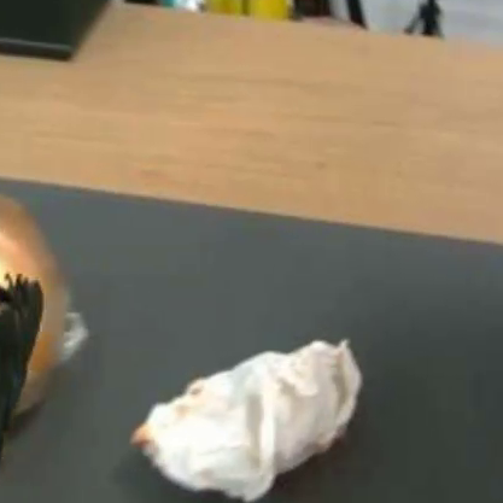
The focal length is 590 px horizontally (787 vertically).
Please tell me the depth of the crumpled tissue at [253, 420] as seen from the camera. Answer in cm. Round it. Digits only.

20

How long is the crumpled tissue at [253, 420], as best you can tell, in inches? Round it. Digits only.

3

